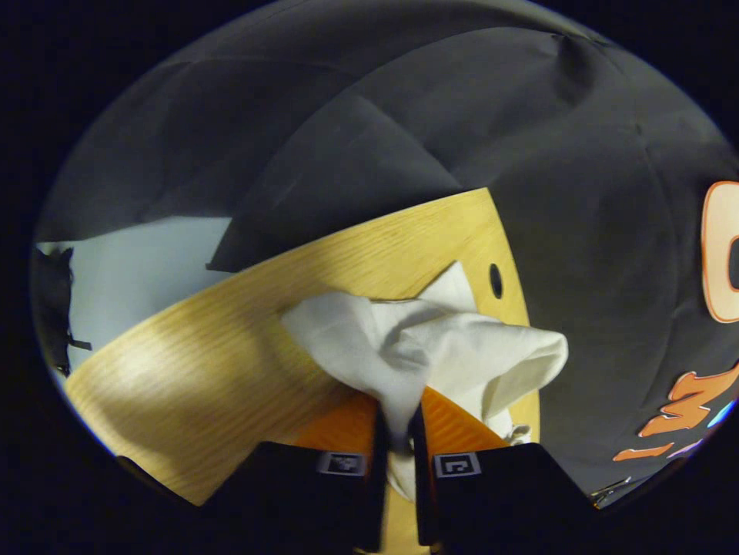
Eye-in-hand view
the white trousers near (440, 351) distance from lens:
12.8 cm
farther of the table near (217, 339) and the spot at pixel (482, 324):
The spot at pixel (482, 324)
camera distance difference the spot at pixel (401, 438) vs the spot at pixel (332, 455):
2.4 cm
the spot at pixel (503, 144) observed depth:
27.7 cm
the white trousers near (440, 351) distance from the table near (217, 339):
11.1 cm
